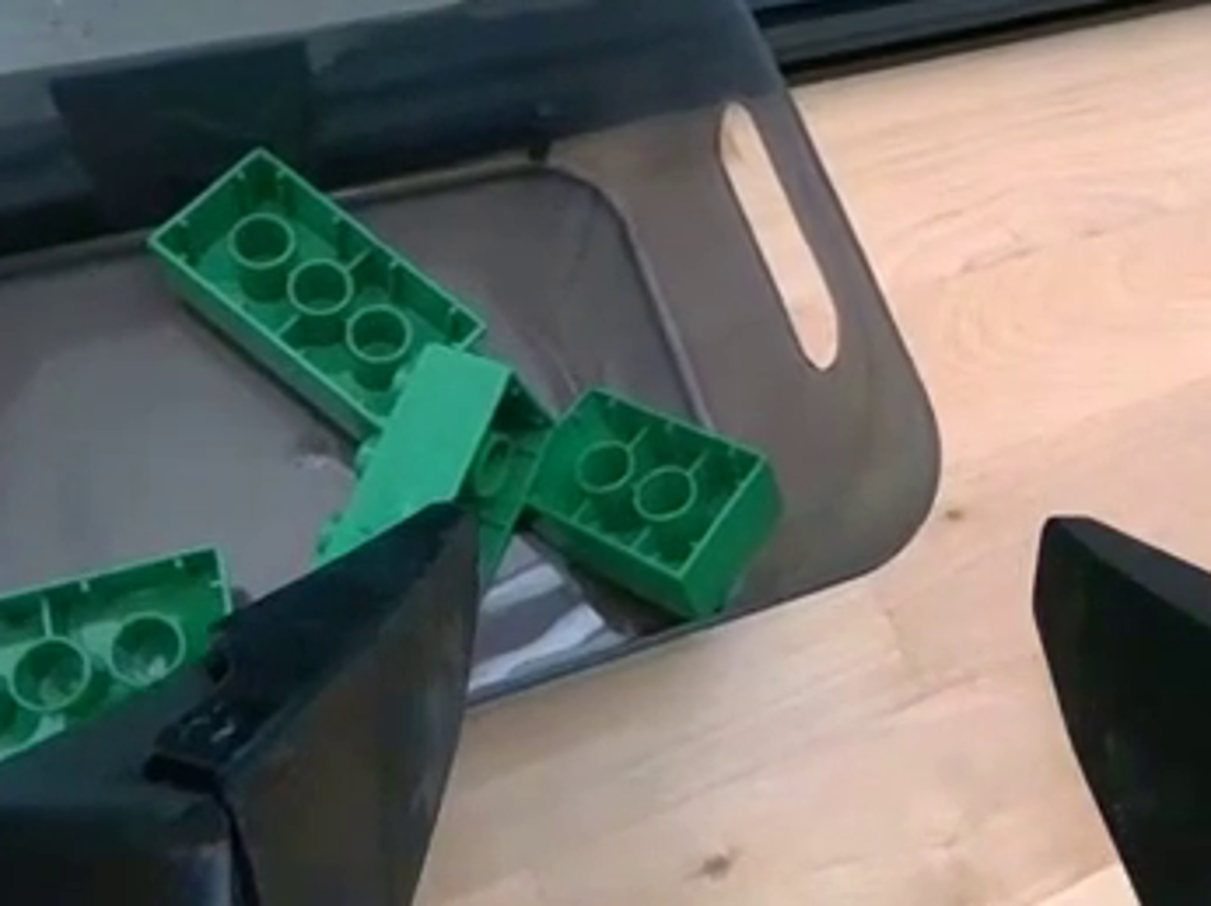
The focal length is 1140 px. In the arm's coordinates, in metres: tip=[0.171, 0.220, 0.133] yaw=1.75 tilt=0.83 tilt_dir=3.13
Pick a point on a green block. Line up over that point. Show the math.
Green block: at (285, 271)
Spot straight below the gripper: (575, 773)
Offset right in the image ≈ -0.068 m
Offset up in the image ≈ 0.095 m
Image right, in the arm's axes = (cos(yaw), sin(yaw)) = (cos(1.75), sin(1.75)) = (-0.178, 0.984)
Image up, in the arm's axes = (-sin(yaw), cos(yaw)) = (-0.984, -0.178)
Move = offset right × image right + offset up × image up = -0.068 × (-0.178, 0.984) + 0.095 × (-0.984, -0.178) = (-0.081, -0.084) m
Target = tip + move = (0.171, 0.220) + (-0.081, -0.084) = (0.090, 0.136) m
Length of the move = √((-0.081)² + (-0.084)²) = 0.117 m
Lined up before moving (within 0.02 m)? 0.117 ≥ 0.02, so no
